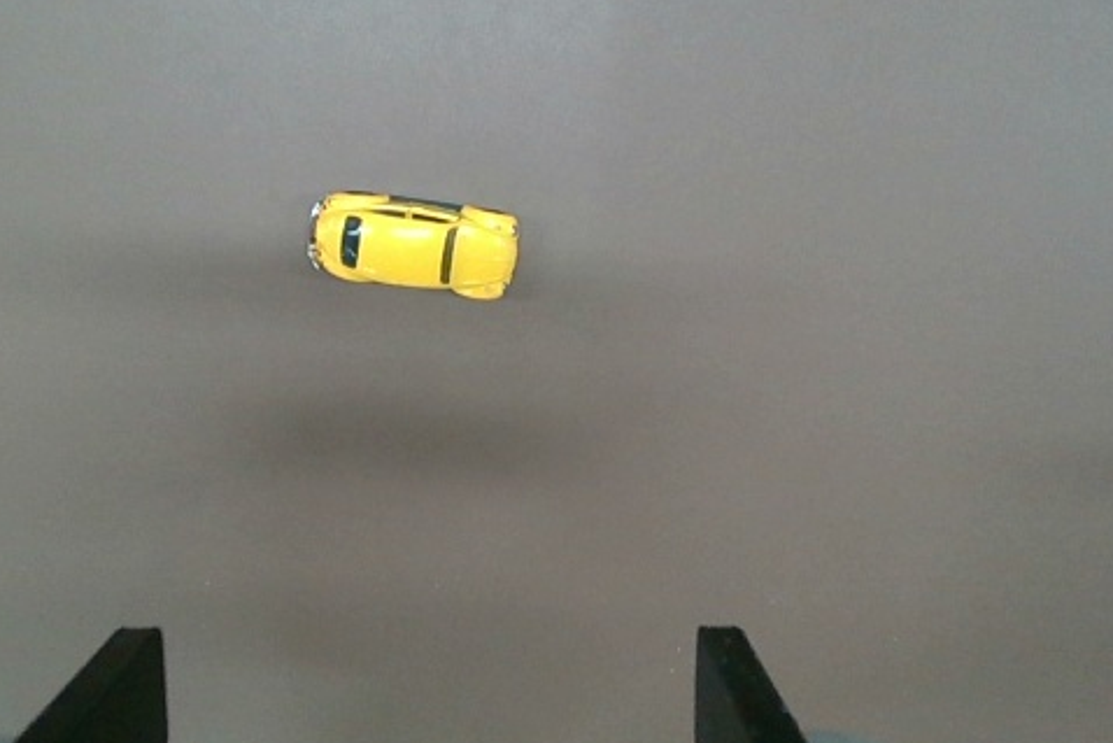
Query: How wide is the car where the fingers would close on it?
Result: It's about 4.6 centimeters across.
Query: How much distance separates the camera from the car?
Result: The camera is 45.6 centimeters from the car.
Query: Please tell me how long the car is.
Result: 10.7 centimeters or so.
